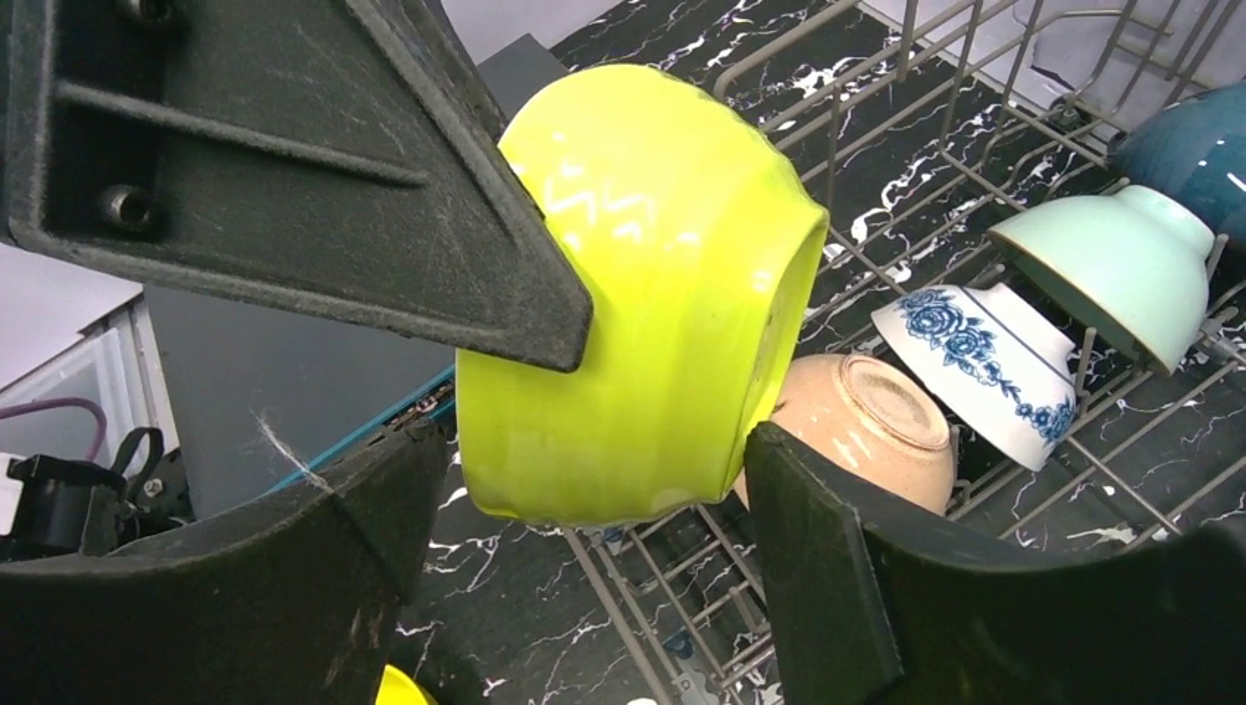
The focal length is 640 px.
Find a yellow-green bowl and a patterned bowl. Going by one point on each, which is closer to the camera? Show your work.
Yellow-green bowl: pixel (685, 221), depth ≈ 10.3 cm
Patterned bowl: pixel (983, 351), depth ≈ 30.0 cm
Compare the depths: 10.3 < 30.0
Answer: yellow-green bowl
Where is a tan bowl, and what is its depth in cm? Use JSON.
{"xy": [854, 407], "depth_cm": 28.1}
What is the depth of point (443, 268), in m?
0.10
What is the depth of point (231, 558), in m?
0.07
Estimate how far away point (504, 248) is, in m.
0.10
